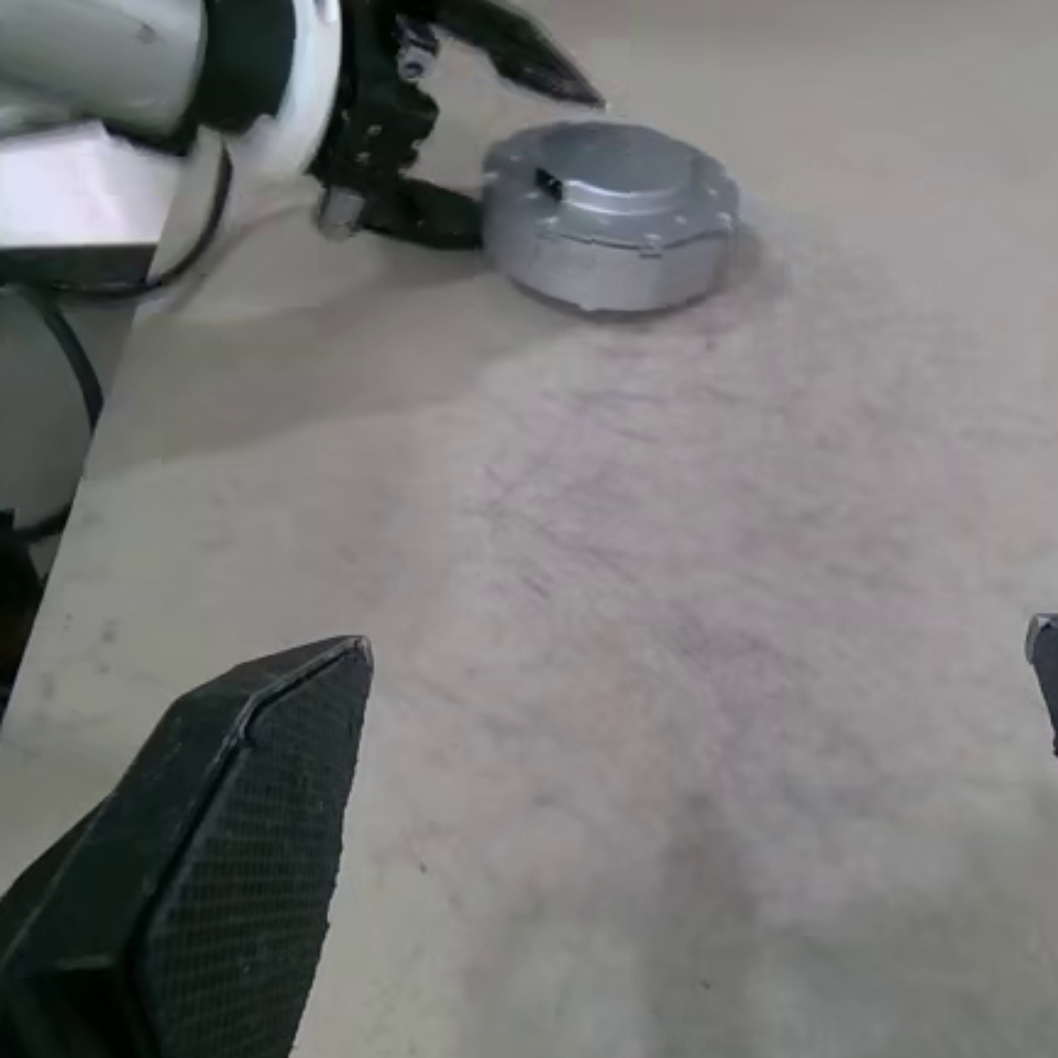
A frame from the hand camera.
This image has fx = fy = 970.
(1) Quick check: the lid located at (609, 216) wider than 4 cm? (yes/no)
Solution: Yes
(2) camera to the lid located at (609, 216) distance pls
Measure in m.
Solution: 0.321 m
